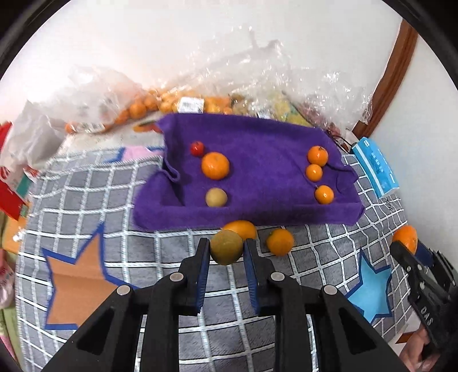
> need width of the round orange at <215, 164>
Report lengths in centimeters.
roughly 4.0 cm
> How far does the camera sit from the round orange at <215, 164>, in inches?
roughly 9.5 in
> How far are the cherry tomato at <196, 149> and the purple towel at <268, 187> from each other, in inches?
roughly 5.0 in
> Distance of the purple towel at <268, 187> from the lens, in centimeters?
roughly 27.1 cm
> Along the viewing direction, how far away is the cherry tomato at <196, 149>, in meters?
roughly 0.270 m
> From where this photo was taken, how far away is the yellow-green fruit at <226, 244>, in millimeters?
roughly 112 mm
